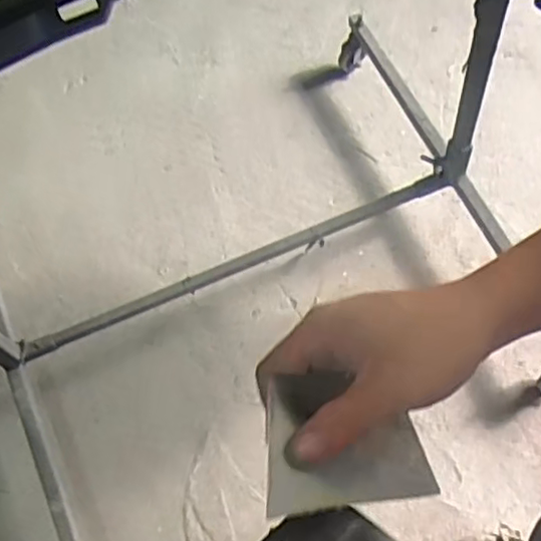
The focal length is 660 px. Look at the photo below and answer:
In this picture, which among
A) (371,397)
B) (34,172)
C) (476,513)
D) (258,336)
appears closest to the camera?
(371,397)

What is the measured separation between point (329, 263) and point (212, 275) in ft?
0.877

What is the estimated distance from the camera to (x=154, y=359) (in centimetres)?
139.8

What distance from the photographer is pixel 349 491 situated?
0.321m

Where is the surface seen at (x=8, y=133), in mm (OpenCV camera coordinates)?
(-617, -319, 1598)

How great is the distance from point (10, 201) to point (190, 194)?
1.367 feet

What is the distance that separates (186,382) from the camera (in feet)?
4.554

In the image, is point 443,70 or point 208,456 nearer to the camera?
point 208,456

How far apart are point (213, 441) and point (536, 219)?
2.851 ft

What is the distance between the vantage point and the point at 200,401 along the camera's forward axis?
1372mm

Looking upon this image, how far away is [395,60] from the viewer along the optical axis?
168.6 cm

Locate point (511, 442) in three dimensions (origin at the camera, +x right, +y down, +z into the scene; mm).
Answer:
(485, 346, 1300)

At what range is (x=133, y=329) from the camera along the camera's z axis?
1.410 meters

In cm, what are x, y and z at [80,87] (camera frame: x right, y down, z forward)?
(-45.8, -43.9, 164.1)

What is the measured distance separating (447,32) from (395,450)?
155.4cm

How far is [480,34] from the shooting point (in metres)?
1.092

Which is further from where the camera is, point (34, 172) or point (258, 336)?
point (34, 172)

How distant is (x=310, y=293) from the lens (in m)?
1.434

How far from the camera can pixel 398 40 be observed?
1.681 metres

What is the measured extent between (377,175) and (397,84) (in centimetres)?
20.6

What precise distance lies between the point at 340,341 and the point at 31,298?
1.278 metres

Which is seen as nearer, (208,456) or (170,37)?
(208,456)

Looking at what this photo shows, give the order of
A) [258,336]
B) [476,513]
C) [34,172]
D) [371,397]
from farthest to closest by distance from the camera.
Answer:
[34,172]
[258,336]
[476,513]
[371,397]
